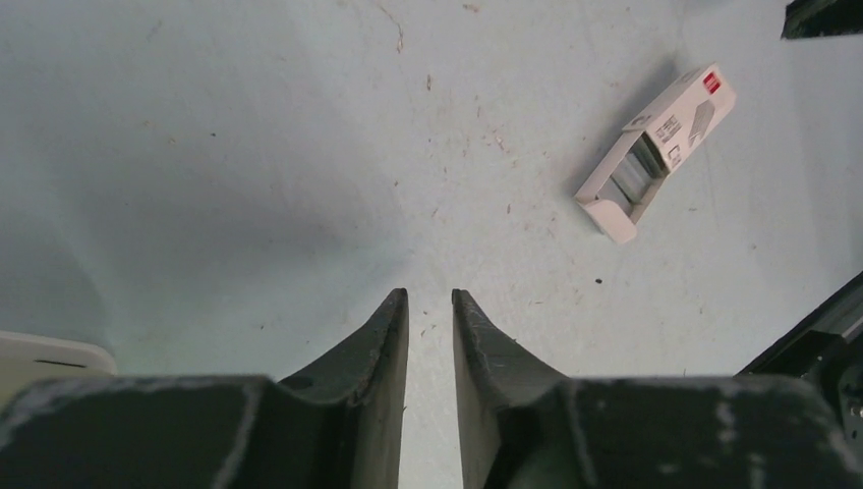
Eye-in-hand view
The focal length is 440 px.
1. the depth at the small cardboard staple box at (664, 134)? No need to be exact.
~0.20 m.
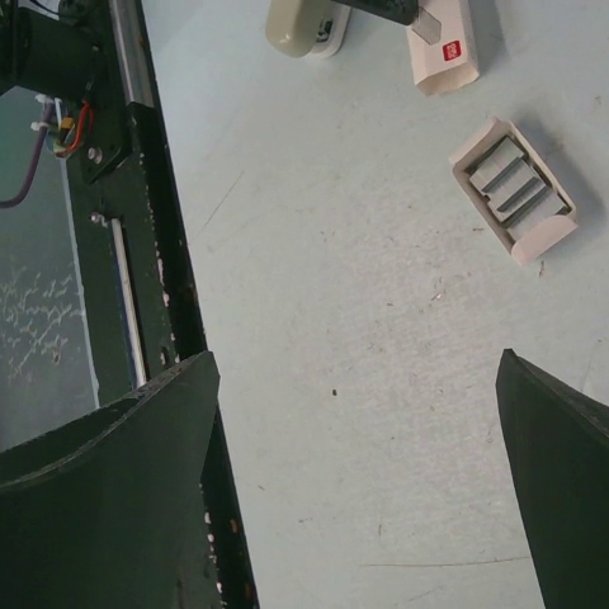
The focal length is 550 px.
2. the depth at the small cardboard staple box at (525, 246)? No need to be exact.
~0.24 m.
